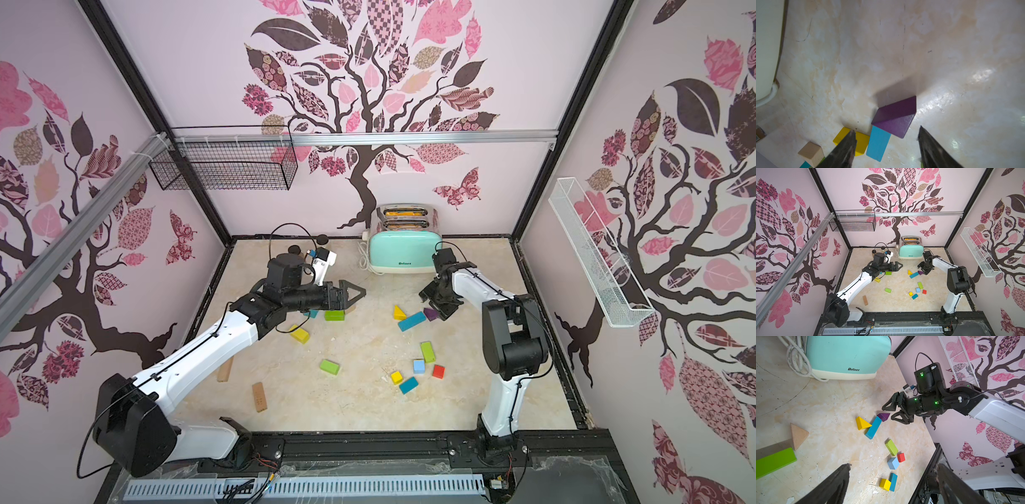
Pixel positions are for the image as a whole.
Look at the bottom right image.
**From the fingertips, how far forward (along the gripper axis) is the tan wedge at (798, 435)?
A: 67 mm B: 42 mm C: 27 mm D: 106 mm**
D

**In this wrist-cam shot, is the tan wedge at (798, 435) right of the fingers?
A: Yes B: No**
B

